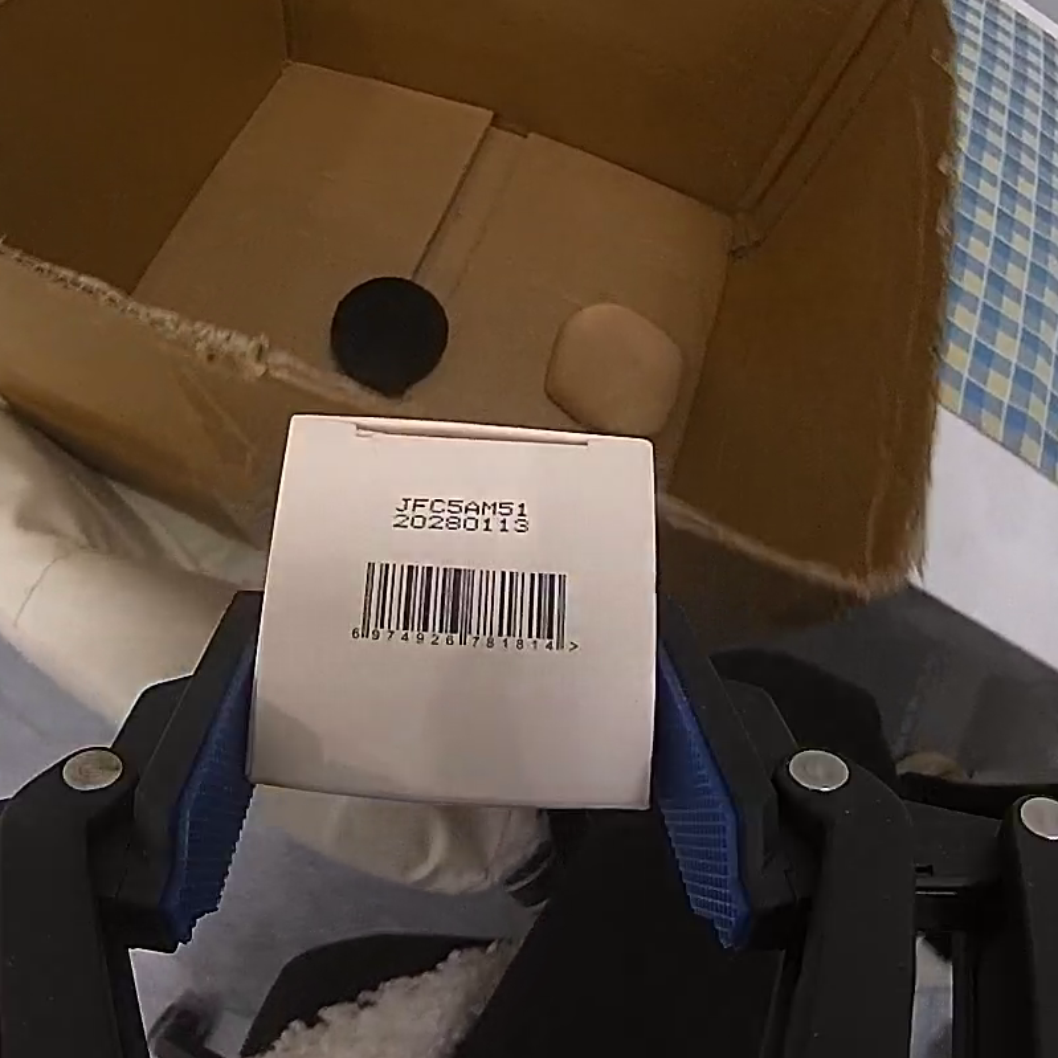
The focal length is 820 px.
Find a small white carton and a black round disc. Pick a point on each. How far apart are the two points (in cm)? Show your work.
Small white carton: pixel (456, 613), depth ≈ 9.7 cm
Black round disc: pixel (392, 338), depth ≈ 37.2 cm
Difference in the image plane ≈ 6.4 cm
Depth difference = 37.2 - 9.7 = 27.5 cm
Straight-line distance = √(difference in the image plane² + depth difference²) = √(6.4² + 27.5²) = 28.2 cm
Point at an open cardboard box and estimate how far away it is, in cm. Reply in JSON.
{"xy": [85, 44], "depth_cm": 27.0}
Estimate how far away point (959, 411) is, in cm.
35.1
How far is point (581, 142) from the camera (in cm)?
43.1
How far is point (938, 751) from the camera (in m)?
0.711
